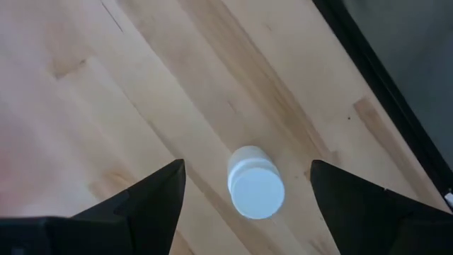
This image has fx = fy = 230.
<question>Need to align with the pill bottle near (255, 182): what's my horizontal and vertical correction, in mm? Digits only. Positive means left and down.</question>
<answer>[-8, +31]</answer>
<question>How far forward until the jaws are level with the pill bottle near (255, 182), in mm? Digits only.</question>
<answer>37</answer>
